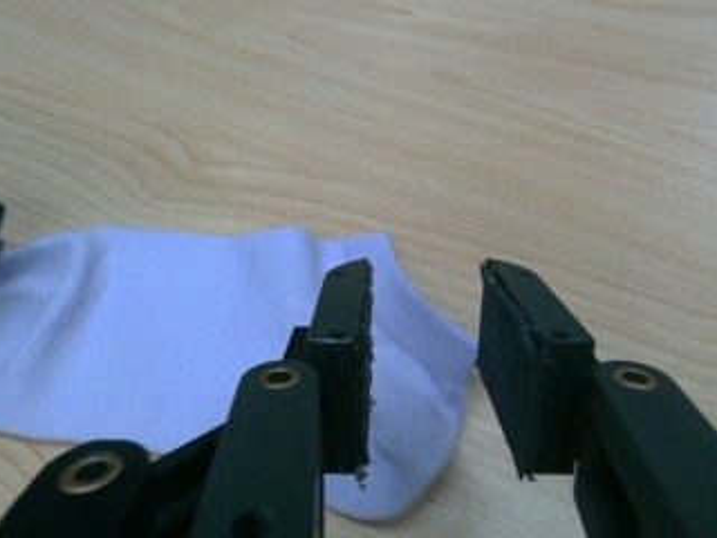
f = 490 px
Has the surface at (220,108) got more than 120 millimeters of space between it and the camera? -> Yep
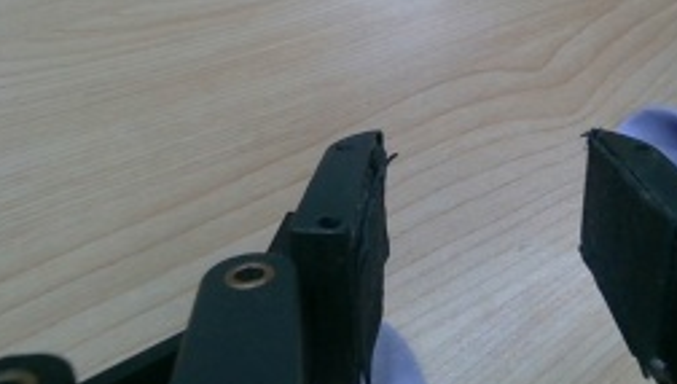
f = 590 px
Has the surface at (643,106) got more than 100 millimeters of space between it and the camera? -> Yep
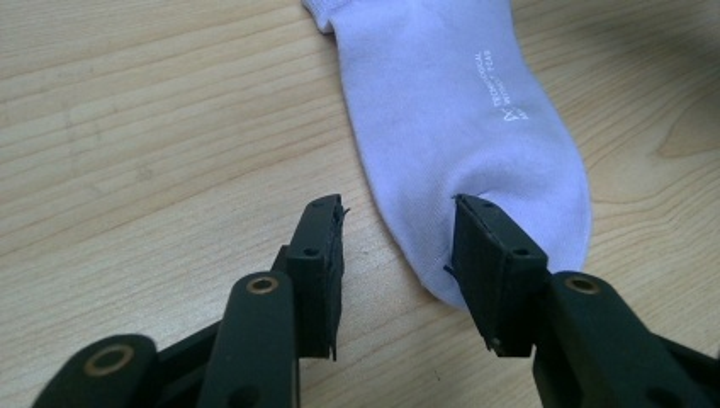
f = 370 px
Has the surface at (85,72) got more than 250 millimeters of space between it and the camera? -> Nope
